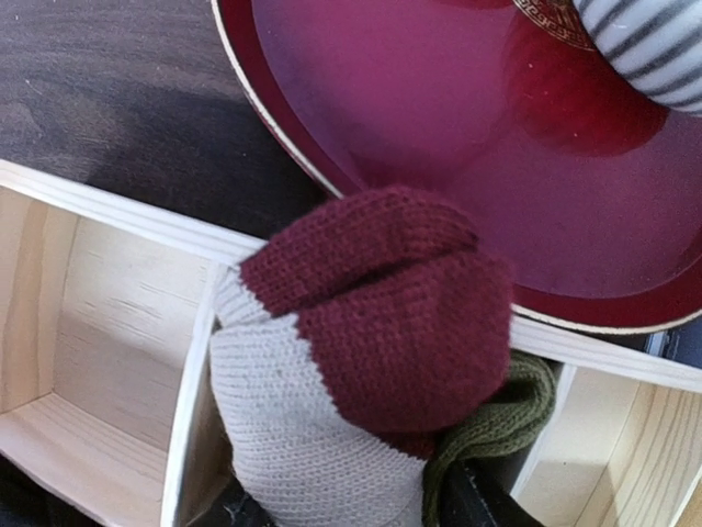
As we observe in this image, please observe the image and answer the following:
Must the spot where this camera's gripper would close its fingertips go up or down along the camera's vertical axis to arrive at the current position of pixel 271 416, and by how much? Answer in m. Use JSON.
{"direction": "up", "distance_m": 0.028}

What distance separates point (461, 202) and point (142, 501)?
14.7 centimetres

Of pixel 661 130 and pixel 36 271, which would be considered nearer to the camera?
pixel 36 271

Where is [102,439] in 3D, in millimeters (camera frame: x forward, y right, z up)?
(111, -100, -70)

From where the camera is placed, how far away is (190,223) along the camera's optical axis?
0.243 feet

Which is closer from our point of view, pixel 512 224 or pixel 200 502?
pixel 200 502

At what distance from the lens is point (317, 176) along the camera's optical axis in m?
0.094

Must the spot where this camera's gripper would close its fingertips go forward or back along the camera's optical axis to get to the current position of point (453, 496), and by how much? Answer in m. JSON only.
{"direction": "back", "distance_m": 0.020}

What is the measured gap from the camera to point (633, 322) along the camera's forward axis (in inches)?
3.98

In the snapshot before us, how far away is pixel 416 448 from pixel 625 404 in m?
0.119

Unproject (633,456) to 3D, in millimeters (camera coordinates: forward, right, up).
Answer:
(109, 114, -80)

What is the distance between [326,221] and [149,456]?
12.4 centimetres

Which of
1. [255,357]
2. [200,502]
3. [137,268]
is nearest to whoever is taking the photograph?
[255,357]

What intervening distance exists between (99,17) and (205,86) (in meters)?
0.083

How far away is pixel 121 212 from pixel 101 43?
0.382ft

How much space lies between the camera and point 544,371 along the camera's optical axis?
0.074m

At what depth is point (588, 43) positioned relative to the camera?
0.397ft

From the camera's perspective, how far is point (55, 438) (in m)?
0.096

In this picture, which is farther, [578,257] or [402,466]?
[578,257]

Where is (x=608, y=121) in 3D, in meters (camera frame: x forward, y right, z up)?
(0.122, 0.104, 0.058)

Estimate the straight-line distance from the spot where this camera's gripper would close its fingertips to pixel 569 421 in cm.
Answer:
8.8

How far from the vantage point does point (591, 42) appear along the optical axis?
121 mm

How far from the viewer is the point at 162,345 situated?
0.120 meters

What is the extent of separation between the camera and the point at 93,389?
4.68 inches

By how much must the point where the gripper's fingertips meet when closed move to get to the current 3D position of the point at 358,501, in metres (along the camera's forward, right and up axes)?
(-0.030, -0.001, 0.009)

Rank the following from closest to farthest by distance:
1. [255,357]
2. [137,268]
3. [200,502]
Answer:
[255,357] → [200,502] → [137,268]

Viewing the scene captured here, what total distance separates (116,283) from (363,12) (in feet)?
0.454
